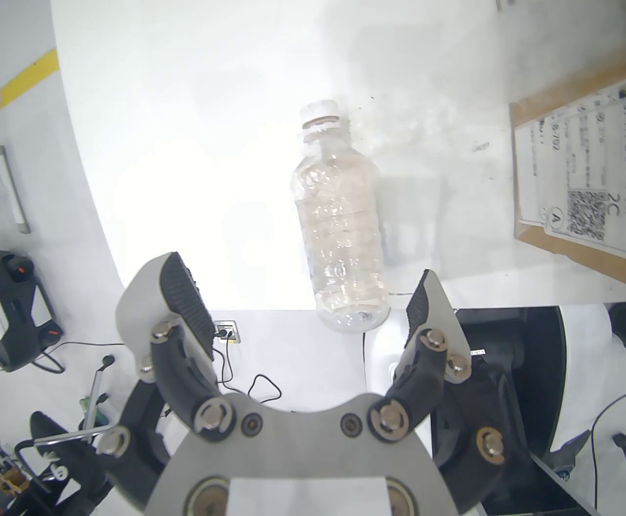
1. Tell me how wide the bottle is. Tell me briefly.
Probably around 6.3 cm.
